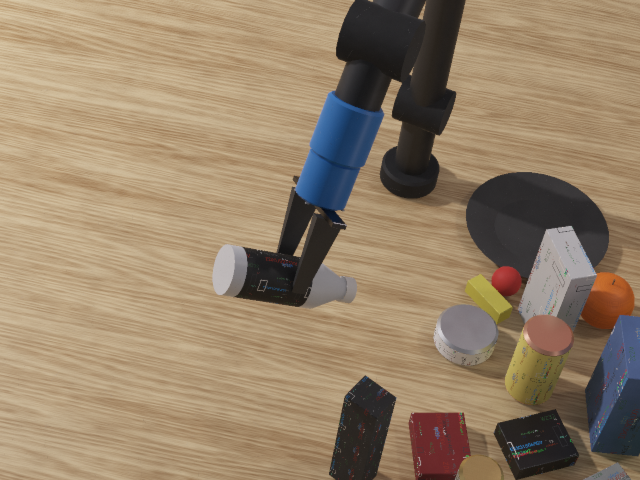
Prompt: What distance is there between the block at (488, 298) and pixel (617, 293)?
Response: The block at (488, 298) and pixel (617, 293) are 0.18 metres apart.

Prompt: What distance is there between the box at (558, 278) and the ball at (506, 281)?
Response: The box at (558, 278) and the ball at (506, 281) are 0.14 metres apart.

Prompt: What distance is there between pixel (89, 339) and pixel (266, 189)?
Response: Pixel (89, 339) and pixel (266, 189) are 0.37 metres apart.

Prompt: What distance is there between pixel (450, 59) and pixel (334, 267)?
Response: Pixel (450, 59) and pixel (334, 267) are 0.34 metres apart.

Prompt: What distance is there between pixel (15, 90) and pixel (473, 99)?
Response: Pixel (15, 90) and pixel (473, 99) are 0.74 metres apart.

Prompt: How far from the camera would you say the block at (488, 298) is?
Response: Relative to the camera, the block at (488, 298) sits at a depth of 1.75 metres.

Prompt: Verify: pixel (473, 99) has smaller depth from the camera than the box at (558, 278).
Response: Nope.

